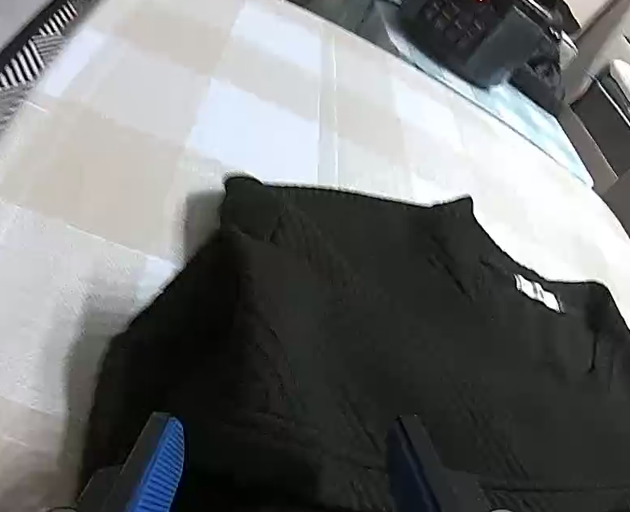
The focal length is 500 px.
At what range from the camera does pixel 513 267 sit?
36.4 centimetres

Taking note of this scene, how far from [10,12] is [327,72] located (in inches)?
45.00

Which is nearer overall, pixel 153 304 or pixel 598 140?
pixel 153 304

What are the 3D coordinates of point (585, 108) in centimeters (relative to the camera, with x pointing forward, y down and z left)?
(245.3, -86.6, -154.3)

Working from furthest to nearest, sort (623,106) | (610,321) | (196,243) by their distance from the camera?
(623,106), (610,321), (196,243)

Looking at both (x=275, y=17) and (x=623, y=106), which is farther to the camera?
(x=623, y=106)

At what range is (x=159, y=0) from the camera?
0.34 meters

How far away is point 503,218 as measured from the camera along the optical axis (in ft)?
1.36

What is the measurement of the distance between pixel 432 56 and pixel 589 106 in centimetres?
201.9

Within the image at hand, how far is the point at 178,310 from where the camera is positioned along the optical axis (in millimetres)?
172

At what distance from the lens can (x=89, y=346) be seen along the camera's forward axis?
0.553 ft

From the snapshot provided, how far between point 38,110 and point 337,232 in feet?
0.56

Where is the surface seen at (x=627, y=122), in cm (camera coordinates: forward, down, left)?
(213.6, -72.1, -161.2)

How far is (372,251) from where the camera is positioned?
274 mm

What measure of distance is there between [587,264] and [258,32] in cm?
39.9

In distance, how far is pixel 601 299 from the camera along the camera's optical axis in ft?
1.32

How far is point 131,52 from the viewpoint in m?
0.28

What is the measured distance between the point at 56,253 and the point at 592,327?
403mm

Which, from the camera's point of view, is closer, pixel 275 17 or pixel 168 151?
pixel 168 151

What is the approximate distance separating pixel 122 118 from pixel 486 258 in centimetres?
25.4

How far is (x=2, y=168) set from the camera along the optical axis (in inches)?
7.44

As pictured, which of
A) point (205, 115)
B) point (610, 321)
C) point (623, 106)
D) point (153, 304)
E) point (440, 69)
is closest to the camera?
point (153, 304)

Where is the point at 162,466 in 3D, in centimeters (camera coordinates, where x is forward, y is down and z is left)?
(9.3, 4.3, 3.1)
